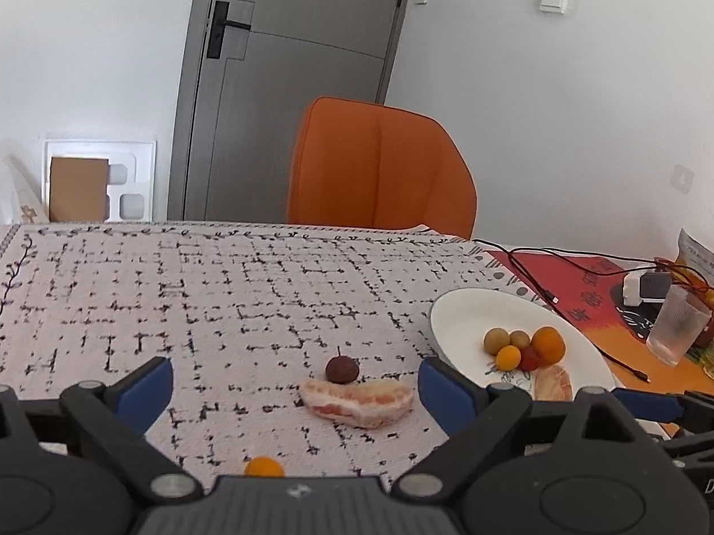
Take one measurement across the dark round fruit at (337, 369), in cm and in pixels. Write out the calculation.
Real span ≈ 2.7 cm
Opposite edges: (324, 369), (359, 369)
Span in pixels = 359 − 324 = 35 px
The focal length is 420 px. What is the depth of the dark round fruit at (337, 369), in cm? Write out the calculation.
Distance = focal length × real span / span in pixels = 420 × 2.7 / 35 = 32.4 cm
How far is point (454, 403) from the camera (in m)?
0.109
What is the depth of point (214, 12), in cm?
139.7
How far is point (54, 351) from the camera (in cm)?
28.4
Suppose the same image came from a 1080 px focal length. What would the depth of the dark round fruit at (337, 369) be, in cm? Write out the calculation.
Distance = focal length × real span / span in pixels = 1080 × 2.7 / 35 = 83.3 cm
